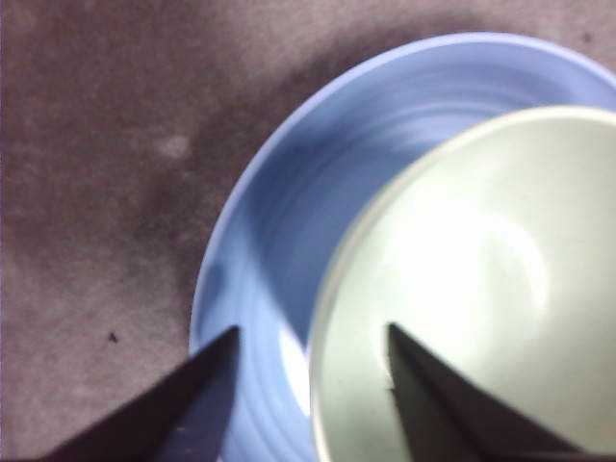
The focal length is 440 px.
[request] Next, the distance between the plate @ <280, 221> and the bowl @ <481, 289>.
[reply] It comes to 8.4 cm.
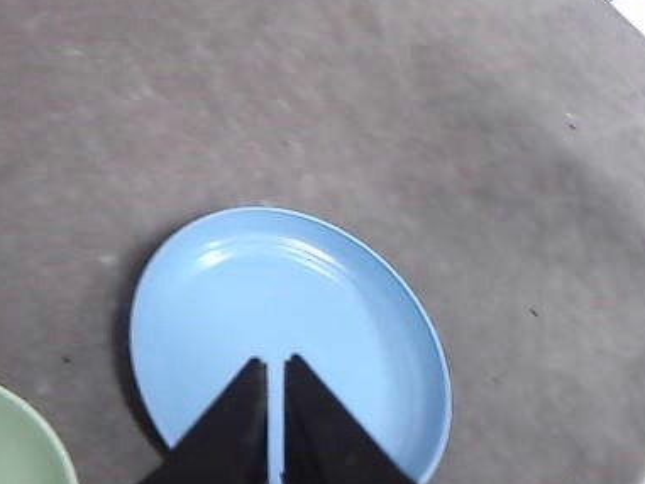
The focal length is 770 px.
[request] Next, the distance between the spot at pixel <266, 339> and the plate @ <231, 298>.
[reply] It comes to 3.3 cm.
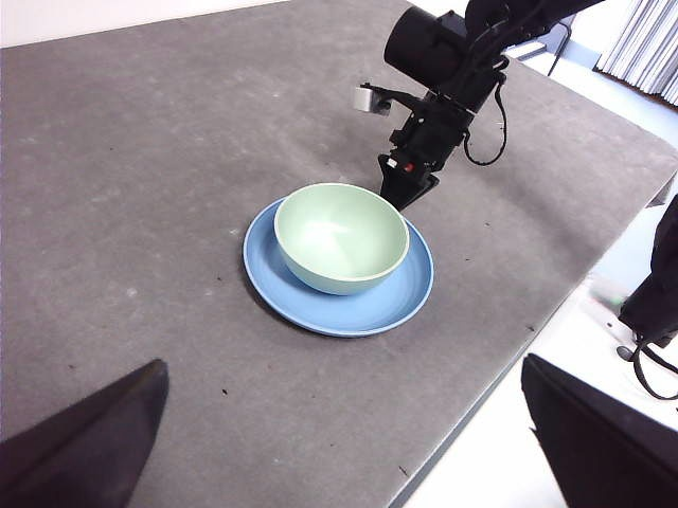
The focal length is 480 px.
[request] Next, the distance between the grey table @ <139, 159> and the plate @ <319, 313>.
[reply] It comes to 30.5 cm.
